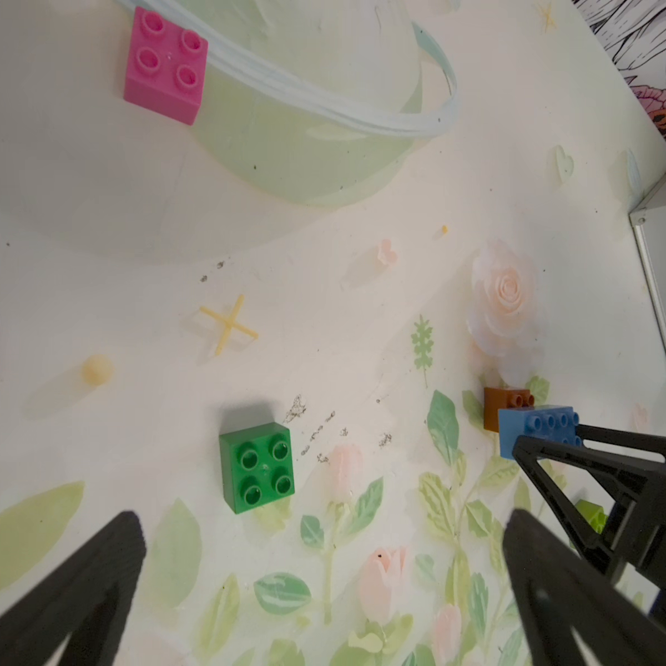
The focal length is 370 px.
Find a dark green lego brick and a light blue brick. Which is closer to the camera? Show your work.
Dark green lego brick: at (255, 449), depth ≈ 17.9 cm
Light blue brick: at (547, 422), depth ≈ 26.1 cm
Compare the depths: 17.9 < 26.1
Closer to the camera: dark green lego brick
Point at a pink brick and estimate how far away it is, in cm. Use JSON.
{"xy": [166, 54], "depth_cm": 16.7}
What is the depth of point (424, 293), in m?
0.271
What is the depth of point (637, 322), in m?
0.453
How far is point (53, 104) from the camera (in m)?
0.161
